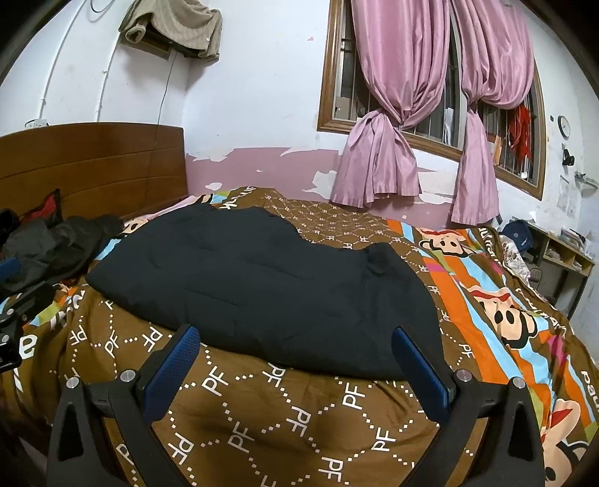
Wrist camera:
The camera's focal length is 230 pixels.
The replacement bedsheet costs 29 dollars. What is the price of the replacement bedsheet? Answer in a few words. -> 29 dollars
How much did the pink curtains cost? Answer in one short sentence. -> The photo doesn't show what the curtains cost.
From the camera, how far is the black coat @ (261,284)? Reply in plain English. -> Roughly 26.4 cm from the viewpoint.
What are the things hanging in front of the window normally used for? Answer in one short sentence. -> They are curtains, used to block light and give privacy.
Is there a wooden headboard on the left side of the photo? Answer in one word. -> Yes
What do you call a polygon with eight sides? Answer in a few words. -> An octagon
